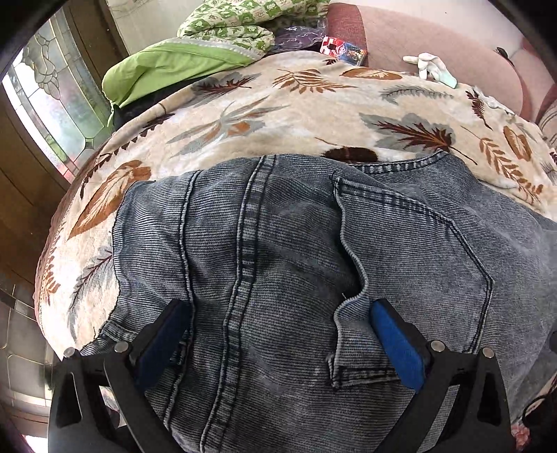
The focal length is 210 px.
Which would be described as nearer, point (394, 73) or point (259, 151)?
point (259, 151)

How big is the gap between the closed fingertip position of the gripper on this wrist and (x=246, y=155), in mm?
131

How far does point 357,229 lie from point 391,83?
401 mm

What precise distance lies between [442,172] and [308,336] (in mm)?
170

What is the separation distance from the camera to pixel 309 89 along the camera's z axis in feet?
0.927

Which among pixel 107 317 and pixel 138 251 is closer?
pixel 138 251

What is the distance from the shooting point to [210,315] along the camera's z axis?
0.305ft

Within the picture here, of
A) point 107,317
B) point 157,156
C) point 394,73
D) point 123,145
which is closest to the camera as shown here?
point 107,317

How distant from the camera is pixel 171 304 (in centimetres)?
8.9

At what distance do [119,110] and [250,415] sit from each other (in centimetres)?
57.3

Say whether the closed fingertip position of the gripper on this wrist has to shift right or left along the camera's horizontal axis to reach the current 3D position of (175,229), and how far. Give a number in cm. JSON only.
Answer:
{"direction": "left", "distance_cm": 5.1}

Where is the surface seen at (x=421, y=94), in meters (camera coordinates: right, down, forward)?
(0.270, -0.271, 0.261)

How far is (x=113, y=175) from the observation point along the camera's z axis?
0.238 m

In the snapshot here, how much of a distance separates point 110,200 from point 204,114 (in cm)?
20.1

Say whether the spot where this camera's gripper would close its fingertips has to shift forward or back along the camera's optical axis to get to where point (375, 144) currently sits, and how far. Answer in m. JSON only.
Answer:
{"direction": "forward", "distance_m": 0.061}

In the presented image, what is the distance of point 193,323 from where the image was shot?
94 mm

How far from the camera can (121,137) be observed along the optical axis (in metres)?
0.293

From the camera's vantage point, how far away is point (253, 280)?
0.093 metres

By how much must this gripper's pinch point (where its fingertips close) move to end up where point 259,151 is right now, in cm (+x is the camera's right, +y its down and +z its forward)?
(-1.7, -11.9, 6.2)

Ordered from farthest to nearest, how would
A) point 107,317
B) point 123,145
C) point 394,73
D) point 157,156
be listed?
1. point 394,73
2. point 123,145
3. point 157,156
4. point 107,317

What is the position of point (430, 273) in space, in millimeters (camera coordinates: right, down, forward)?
(91, 20, 103)

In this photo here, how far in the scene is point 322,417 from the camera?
0.218 feet

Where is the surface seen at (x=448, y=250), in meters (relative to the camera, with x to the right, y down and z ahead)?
(0.112, 0.007, 0.108)

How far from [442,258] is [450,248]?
13 mm

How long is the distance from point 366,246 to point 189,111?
1.243 feet

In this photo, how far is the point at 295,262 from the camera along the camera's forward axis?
9.5cm
